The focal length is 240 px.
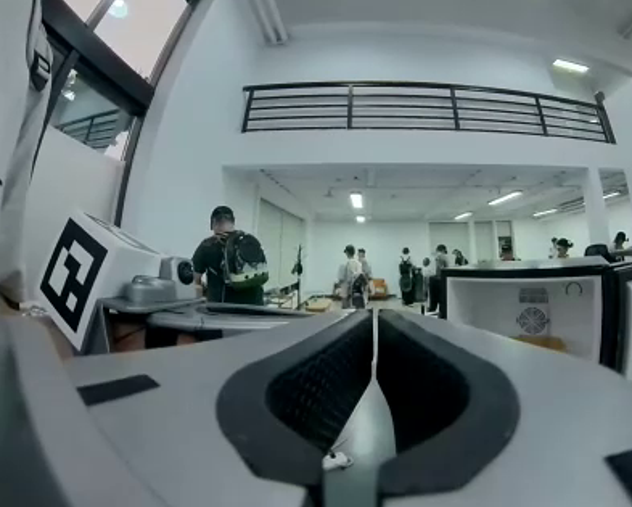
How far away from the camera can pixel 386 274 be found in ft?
17.650

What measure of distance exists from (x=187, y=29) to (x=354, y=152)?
103.83 inches

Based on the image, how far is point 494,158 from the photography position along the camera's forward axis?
244.7 centimetres

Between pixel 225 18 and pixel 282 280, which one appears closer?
pixel 225 18

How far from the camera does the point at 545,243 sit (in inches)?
156.08

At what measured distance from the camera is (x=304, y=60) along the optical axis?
315.9 cm

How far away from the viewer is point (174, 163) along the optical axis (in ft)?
7.882

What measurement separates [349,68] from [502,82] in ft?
8.275

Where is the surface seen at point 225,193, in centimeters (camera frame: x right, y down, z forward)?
(-131.2, -80.3, 344.6)

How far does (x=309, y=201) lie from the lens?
17.313ft

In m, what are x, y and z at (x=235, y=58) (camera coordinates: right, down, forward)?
(-1.342, -2.710, 2.862)

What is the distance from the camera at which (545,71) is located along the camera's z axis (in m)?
2.196

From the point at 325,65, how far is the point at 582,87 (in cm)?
502.2

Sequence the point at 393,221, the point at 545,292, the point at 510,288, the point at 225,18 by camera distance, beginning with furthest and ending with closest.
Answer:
the point at 393,221, the point at 225,18, the point at 510,288, the point at 545,292

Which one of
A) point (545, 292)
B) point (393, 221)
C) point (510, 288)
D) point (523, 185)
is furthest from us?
point (393, 221)

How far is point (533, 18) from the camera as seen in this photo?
5.545 ft

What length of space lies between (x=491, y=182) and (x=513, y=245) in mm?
1857

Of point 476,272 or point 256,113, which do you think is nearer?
point 476,272

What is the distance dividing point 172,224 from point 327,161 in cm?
193.6

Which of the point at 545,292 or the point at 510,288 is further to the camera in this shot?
the point at 510,288

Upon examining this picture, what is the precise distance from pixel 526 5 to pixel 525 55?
3.039 ft

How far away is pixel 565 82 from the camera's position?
2189 millimetres

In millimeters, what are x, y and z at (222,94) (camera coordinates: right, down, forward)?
(-1380, -2056, 2861)
